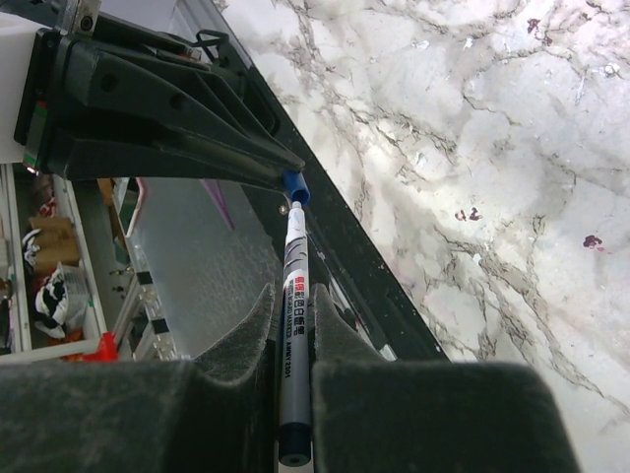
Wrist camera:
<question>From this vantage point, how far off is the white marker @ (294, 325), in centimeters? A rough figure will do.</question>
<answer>The white marker @ (294, 325) sits about 12 cm away.</answer>
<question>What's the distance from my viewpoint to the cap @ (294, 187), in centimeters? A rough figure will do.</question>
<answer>It's roughly 22 cm from the lens.</answer>
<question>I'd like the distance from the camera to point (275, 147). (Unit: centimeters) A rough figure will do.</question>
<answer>Maybe 22 cm.</answer>
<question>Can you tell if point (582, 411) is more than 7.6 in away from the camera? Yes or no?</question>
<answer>Yes.</answer>
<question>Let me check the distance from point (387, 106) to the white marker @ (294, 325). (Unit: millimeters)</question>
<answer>It's about 288 mm.</answer>
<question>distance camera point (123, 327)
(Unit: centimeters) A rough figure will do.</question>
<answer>It's roughly 91 cm from the lens.</answer>
